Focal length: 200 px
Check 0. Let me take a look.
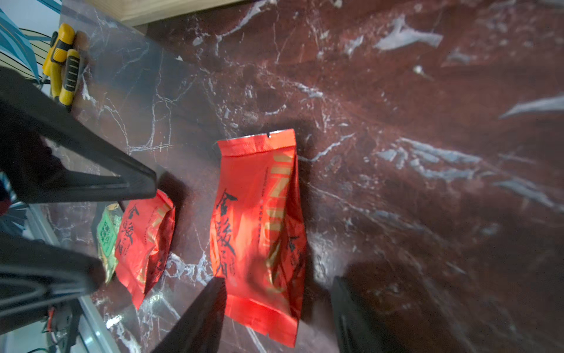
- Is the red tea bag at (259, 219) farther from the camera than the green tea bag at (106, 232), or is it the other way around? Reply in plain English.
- The green tea bag is further away.
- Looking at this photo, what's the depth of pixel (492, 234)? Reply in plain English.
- 7.5 cm.
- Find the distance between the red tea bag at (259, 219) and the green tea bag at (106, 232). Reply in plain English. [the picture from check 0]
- roughly 24.1 cm
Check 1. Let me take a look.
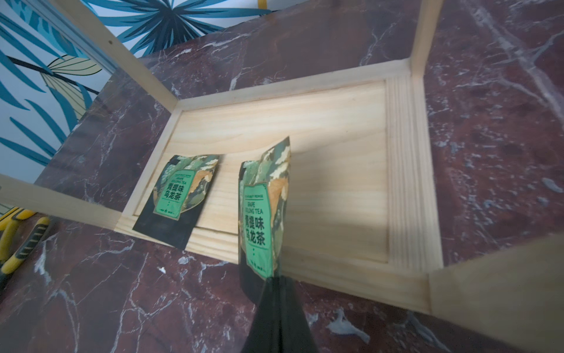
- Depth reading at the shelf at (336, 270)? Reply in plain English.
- Around 12.9 cm.
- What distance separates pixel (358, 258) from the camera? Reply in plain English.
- 12.8 cm.
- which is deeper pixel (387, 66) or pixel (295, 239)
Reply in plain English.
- That's pixel (387, 66).
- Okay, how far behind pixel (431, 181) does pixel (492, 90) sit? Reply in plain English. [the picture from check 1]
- It's 2.9 cm deeper.
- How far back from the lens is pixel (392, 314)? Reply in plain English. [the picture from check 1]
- 12.7 cm, roughly.
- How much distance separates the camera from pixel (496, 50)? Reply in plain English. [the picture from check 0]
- The depth is 7.6 cm.
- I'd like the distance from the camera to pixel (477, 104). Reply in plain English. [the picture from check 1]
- Its depth is about 16.1 cm.
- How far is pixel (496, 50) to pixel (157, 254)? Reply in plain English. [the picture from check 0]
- Around 23.4 cm, point to point.
